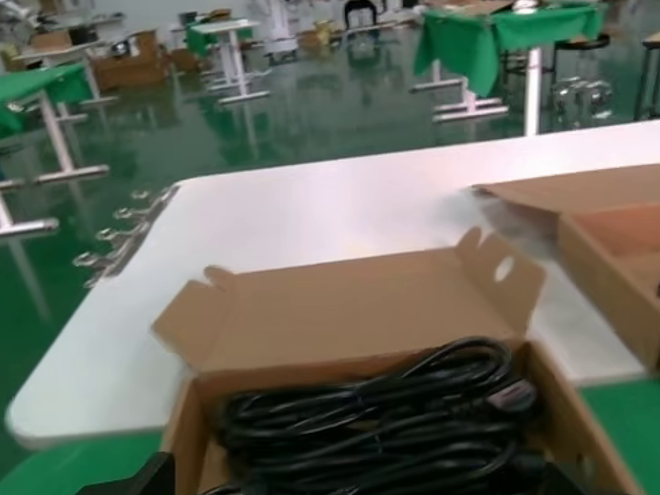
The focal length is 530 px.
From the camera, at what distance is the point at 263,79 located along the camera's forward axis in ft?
20.92

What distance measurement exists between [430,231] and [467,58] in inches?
114.23

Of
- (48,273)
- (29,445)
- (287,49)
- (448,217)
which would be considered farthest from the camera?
(287,49)

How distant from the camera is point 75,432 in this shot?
406mm

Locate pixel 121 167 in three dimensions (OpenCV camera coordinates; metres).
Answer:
(-1.654, -0.636, 4.223)

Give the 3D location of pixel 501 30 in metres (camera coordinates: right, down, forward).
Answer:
(0.925, -1.172, 2.876)

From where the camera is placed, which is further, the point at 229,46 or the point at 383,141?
the point at 229,46

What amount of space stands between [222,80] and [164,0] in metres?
1.56

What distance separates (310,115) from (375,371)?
186.82 inches

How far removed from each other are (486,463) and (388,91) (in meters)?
5.47

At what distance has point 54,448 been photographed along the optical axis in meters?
0.40

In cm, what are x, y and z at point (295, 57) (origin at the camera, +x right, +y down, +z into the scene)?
(-47.6, -263.1, 742.4)

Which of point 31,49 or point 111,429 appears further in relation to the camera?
point 31,49

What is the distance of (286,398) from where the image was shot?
364mm

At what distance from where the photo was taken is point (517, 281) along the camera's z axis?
1.364 feet

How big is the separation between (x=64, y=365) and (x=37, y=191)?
395.3 centimetres

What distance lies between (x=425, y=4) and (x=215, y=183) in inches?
176.06

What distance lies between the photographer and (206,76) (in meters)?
6.73

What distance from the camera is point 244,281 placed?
56.1cm

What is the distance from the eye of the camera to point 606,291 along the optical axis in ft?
1.43

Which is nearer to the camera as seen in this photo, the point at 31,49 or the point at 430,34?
the point at 430,34

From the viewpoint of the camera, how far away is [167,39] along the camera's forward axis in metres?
7.06

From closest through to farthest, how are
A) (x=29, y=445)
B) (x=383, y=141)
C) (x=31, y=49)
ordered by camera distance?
(x=29, y=445) → (x=383, y=141) → (x=31, y=49)
